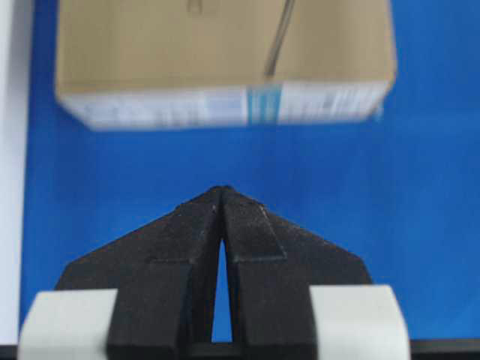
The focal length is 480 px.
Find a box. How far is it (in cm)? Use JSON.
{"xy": [224, 44], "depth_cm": 28.6}
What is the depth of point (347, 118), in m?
0.339
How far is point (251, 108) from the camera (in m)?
0.316
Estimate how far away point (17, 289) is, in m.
0.325
